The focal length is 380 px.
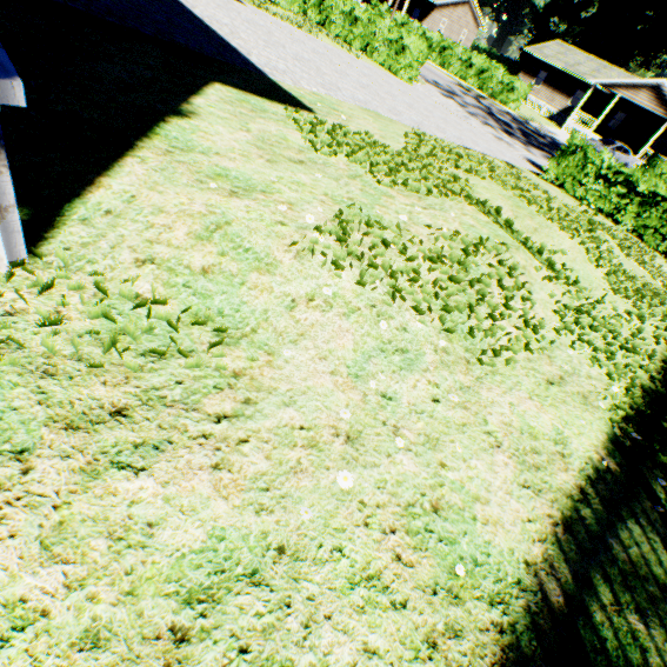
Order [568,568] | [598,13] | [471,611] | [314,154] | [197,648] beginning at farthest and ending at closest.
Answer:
1. [598,13]
2. [314,154]
3. [568,568]
4. [471,611]
5. [197,648]

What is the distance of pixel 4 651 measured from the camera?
1222mm

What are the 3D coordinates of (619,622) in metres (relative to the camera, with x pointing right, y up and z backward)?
(1.60, -1.62, -2.15)

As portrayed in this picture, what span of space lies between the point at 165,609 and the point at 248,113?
16.1ft

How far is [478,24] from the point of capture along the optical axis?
4908 centimetres

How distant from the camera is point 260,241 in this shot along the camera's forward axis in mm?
2833

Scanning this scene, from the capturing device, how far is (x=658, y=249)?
14478mm

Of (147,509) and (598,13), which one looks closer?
(147,509)

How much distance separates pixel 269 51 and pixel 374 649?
10.4m

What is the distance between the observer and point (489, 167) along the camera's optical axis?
7.77 meters

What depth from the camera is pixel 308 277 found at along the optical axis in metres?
2.85

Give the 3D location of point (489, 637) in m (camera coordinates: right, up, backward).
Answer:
(0.73, -1.41, -1.80)

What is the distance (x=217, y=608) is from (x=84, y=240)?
2268mm

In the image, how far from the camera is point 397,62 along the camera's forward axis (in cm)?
2136

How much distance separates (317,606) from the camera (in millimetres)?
1613

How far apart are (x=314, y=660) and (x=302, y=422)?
106 centimetres

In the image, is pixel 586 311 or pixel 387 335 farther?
pixel 586 311

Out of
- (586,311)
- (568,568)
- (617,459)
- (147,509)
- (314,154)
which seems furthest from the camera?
(586,311)

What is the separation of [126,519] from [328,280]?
1939mm

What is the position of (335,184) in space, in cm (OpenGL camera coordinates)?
(2, 166, -410)

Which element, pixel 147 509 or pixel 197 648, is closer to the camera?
pixel 197 648

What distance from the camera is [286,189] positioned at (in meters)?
3.59

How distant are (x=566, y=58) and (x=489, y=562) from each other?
187ft
